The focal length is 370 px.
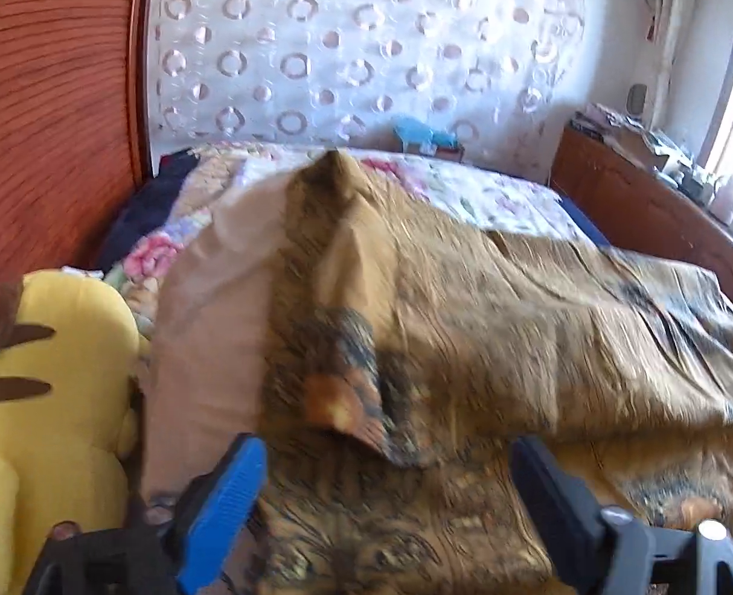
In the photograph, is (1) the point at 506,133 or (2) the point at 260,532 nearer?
(2) the point at 260,532

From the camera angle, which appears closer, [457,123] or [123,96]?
[123,96]

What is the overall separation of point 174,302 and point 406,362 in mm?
137

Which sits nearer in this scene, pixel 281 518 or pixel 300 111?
pixel 281 518

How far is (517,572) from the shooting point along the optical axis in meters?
0.107

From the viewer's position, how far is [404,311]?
17.5cm

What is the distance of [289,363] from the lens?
15.3cm

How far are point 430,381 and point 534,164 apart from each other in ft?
7.319

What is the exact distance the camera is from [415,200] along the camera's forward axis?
0.890 feet

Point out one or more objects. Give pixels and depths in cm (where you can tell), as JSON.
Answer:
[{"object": "brown patterned cloth", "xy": [452, 325], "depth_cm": 17.3}, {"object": "yellow plush toy", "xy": [23, 422]}]

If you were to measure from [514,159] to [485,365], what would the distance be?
83.96 inches

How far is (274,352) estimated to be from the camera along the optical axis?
0.158 metres

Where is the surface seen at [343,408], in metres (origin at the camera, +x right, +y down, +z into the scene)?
(-0.009, 0.040, 0.129)

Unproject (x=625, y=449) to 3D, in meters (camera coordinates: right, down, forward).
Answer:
(0.141, 0.079, 0.153)

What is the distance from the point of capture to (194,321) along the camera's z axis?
0.176 m

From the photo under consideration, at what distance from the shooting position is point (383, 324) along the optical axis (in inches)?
6.39

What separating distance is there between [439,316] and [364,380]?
0.194 feet

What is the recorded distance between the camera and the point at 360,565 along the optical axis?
0.107m
